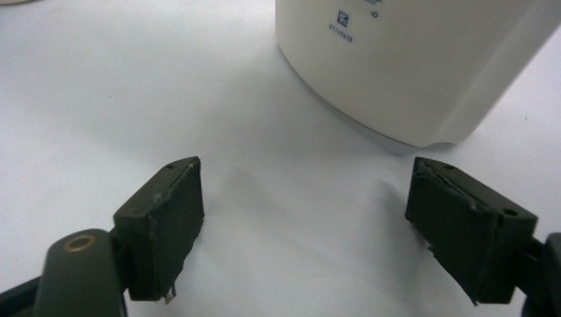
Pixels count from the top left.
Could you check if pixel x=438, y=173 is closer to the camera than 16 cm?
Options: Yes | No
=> Yes
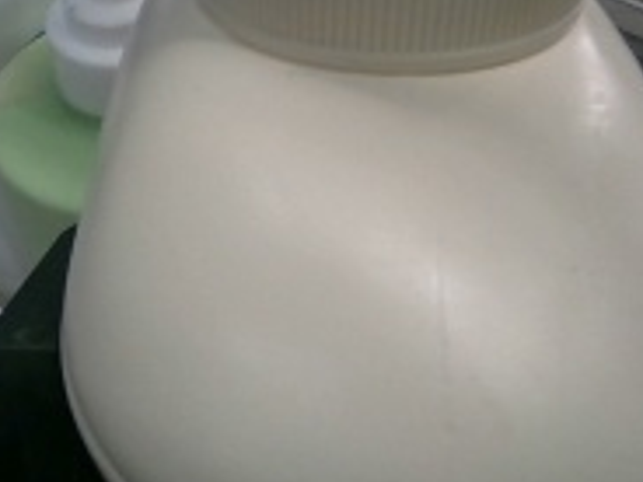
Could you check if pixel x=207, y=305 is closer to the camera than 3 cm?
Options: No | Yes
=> No
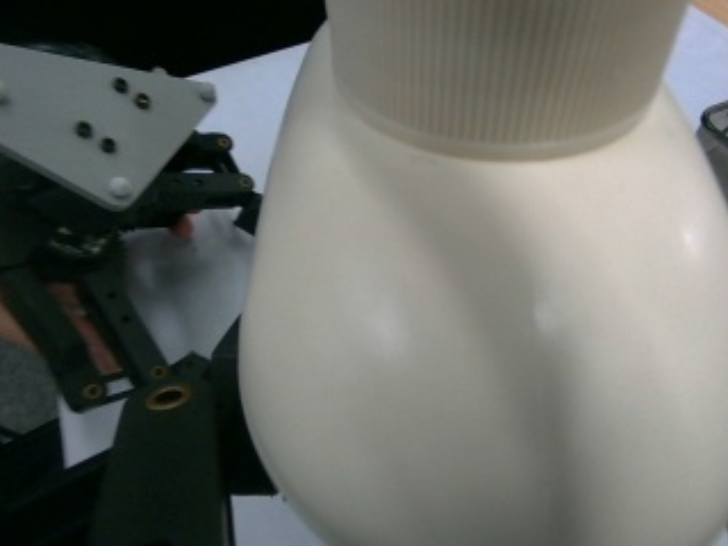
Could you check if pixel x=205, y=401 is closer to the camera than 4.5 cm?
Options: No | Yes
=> No
